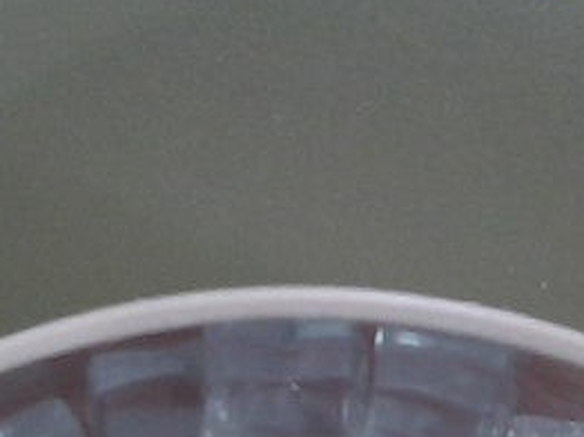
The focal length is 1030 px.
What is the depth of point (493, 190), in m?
0.215
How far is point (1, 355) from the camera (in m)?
0.121
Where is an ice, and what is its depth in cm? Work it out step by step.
Pixel: (284, 382)
Endpoints: (206, 385), (364, 385)
Size in the image = 364 − 206 = 158 px
Real size ≈ 2.5 cm
Distance = focal length × real size / size in the image = 1030 × 2.5 / 158 = 16.3 cm
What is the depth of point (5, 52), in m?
0.211
